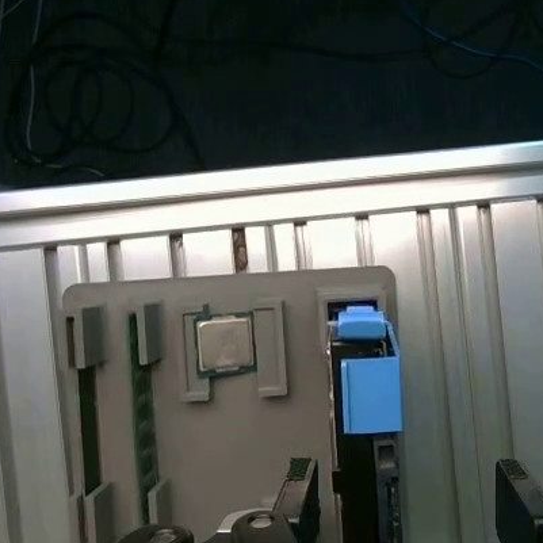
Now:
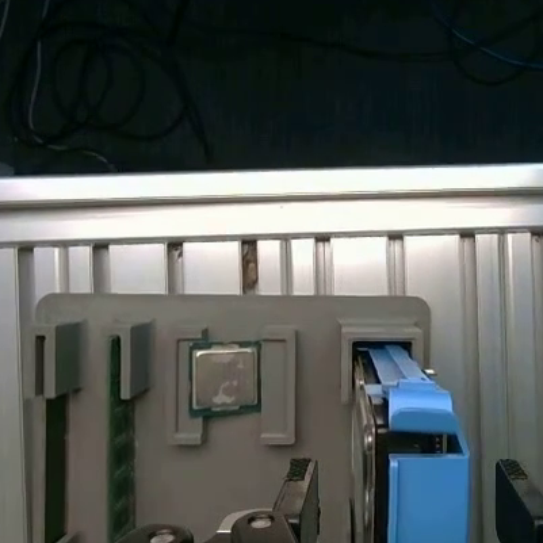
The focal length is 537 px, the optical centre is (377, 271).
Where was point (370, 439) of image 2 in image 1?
[328, 352]
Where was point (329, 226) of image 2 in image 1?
[305, 212]
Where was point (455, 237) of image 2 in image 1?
[413, 214]
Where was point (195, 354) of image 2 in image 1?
[199, 325]
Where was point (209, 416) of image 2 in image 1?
[214, 376]
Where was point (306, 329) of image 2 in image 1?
[291, 299]
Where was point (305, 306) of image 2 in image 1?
[288, 280]
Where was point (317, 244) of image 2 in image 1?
[296, 227]
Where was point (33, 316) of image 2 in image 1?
[60, 303]
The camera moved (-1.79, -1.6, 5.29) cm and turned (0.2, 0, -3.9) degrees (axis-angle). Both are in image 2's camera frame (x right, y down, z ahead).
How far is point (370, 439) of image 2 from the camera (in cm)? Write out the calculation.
In image 1: (328, 352)
Lens distortion: small
Corrected for the turn = (328, 352) rotated by (-0.2, 0, 3.9) degrees = (323, 350)
Parallax in y = 350 - 439 = -89 px
Pixels from centre = 350 - 271 = 79 px
Depth = (focal length × move down - pixels from centre × move ahead) / parallax = (537 × (-1.6) - 79 × 5.29) / (-89) = (-859.2 - 417.91) / (-89) = -1277.11 / (-89) = 14.3 cm
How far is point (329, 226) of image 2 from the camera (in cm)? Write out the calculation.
In image 1: (305, 212)
Lens distortion: small
Corrected for the turn = (305, 212) rotated by (-0.2, 0, 3.9) degrees = (309, 209)
Parallax in x = 309 - 329 = -20 px
Pixels from centre = 309 - 377 = -68 px
Depth = (focal length × move right - pixels from centre × move ahead) / parallax = (537 × (-1.79) - (-68) × 5.29) / (-20) = (-961.23 - (-359.72)) / (-20) = -601.51 / (-20) = 30.1 cm
